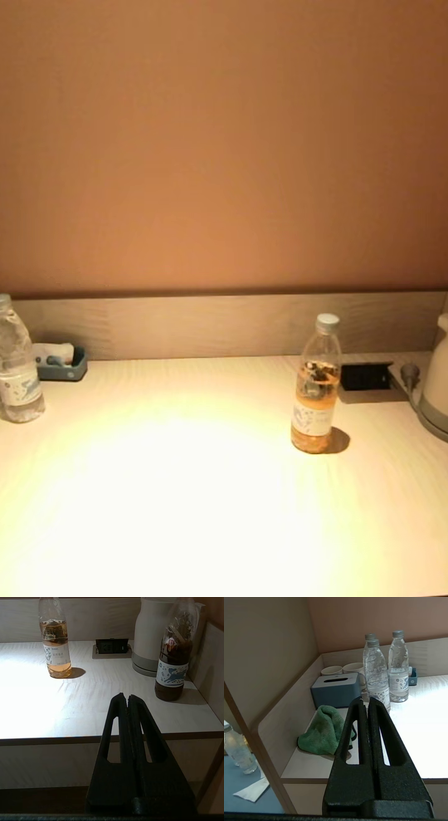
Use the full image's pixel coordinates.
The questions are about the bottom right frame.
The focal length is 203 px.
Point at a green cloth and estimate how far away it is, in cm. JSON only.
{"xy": [324, 731], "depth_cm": 53.8}
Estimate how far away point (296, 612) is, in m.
0.662
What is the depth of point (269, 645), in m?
0.499
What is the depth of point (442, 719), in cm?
58.3
